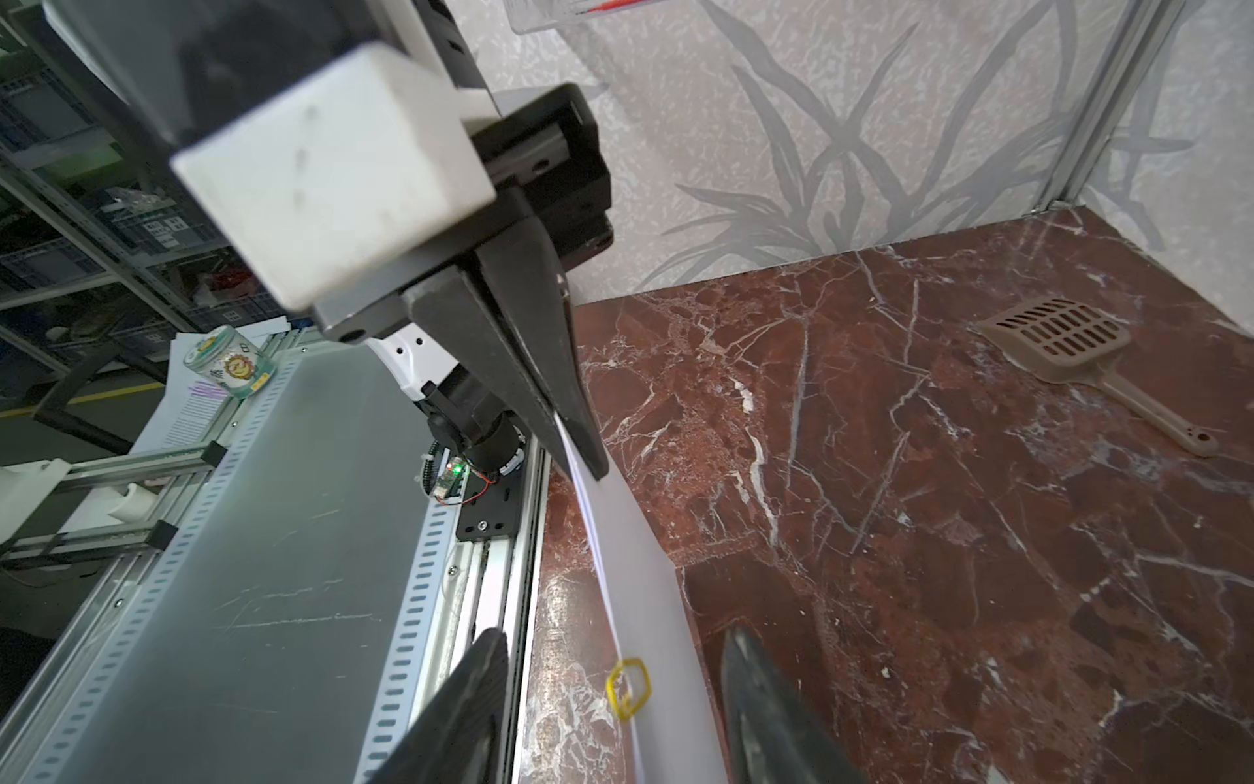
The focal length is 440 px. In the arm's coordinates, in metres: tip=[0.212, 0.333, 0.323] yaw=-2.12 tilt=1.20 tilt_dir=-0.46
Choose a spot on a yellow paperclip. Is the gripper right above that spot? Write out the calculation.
Yellow paperclip: pixel (624, 709)
Going straight down, the gripper lands at: (639, 678)
Offset right in the image ≈ -0.004 m
Offset up in the image ≈ -0.007 m
Image right, in the arm's axes = (cos(yaw), sin(yaw)) = (cos(-2.12), sin(-2.12)) = (-0.522, -0.853)
Image up, in the arm's axes = (-sin(yaw), cos(yaw)) = (0.853, -0.522)
Move = offset right × image right + offset up × image up = -0.004 × (-0.522, -0.853) + (-0.007) × (0.853, -0.522) = (-0.004, 0.007) m
New position = tip + move = (0.212, 0.333) + (-0.004, 0.007) = (0.208, 0.340) m
Length of the move = √((-0.004)² + 0.007²) = 0.008 m
Lined up (within 0.02 m)? 0.008 < 0.02, so yes
